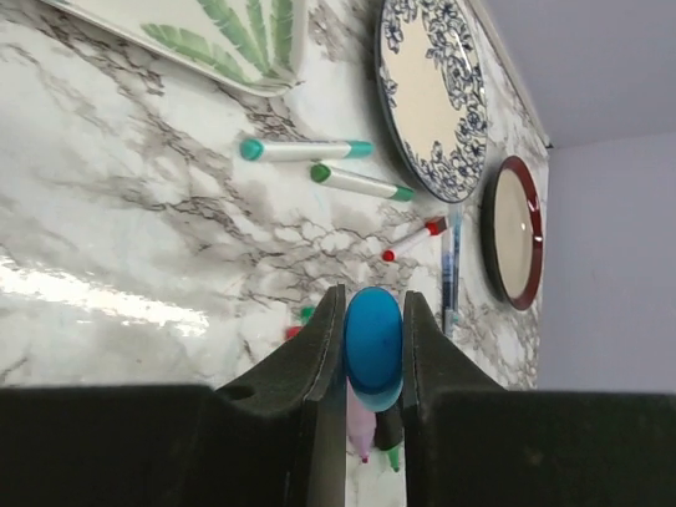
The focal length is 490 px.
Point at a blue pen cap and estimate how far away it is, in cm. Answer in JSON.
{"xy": [375, 329], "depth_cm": 11.7}
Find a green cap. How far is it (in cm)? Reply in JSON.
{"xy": [253, 148], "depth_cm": 27.9}
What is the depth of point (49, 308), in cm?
19.4
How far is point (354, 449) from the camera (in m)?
0.353
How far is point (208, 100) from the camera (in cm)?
26.4
